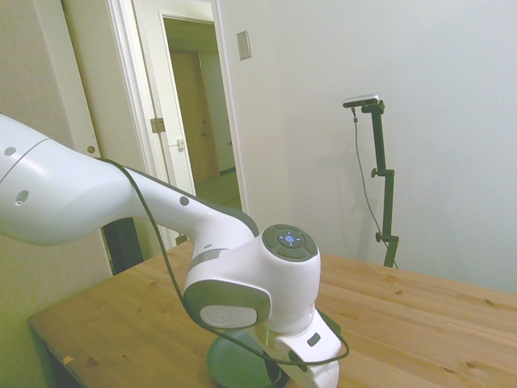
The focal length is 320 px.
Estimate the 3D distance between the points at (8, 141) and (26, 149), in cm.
1.6
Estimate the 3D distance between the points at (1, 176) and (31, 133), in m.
0.056
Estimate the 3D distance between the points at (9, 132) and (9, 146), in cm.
1.7
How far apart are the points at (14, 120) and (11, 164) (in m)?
0.061
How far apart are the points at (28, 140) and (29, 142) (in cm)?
0.3
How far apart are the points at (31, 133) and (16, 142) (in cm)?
2.3
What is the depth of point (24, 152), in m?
0.304
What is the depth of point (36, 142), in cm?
31.8
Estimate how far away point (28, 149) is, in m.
0.308
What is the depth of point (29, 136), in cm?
31.8
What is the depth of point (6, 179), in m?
0.299
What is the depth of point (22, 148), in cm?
30.5
